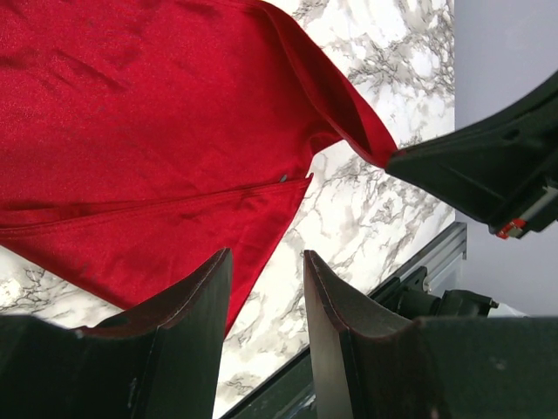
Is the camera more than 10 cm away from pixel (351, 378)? No.
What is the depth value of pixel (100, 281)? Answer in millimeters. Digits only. 241
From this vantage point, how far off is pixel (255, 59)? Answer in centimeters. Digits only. 32.9
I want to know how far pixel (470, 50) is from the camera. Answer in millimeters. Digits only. 655
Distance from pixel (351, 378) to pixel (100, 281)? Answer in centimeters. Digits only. 23.4
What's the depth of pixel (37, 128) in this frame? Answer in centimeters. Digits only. 21.7
